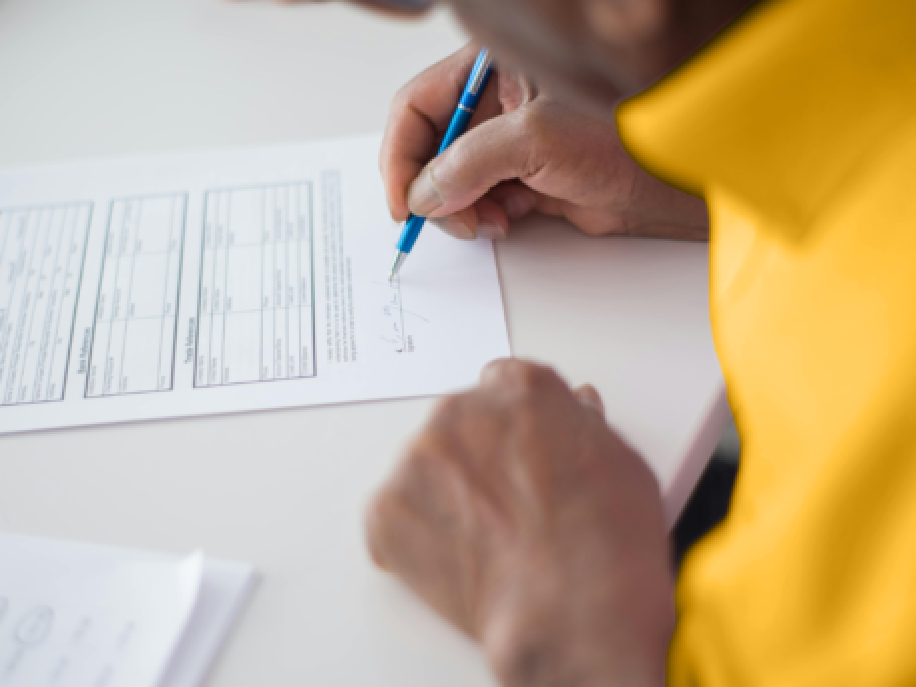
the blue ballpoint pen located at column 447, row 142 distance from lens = 60.8 centimeters.
